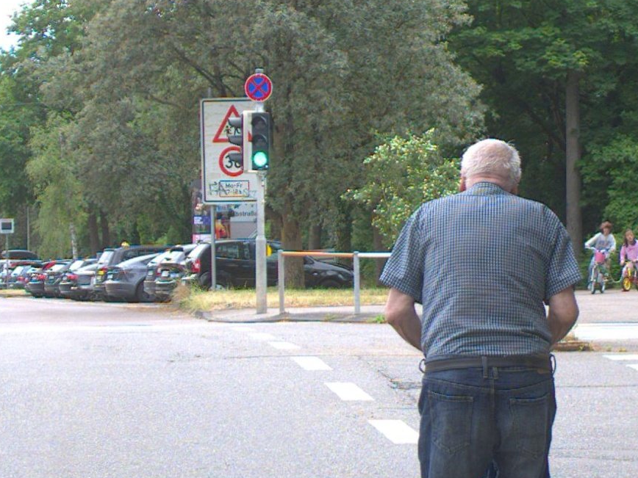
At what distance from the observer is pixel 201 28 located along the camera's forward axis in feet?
153

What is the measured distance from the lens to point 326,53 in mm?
45201

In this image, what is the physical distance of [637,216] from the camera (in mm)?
54830

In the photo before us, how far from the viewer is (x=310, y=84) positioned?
45694 mm

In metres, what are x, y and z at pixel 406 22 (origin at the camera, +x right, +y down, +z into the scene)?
(1.61, -3.94, 46.16)

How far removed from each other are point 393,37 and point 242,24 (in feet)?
9.14

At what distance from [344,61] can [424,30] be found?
7.34 feet

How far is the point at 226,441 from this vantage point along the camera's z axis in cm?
1663

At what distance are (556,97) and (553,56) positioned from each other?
752cm

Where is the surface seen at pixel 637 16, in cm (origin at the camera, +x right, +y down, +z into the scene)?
(700, -486, 5538)

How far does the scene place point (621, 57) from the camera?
5558cm

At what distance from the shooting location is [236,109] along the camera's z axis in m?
48.1

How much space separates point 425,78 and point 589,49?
8.96 metres

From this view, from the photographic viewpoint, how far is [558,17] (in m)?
59.9

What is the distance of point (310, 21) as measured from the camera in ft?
147

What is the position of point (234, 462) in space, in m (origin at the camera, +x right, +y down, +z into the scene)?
(-0.52, 1.36, 15.43)
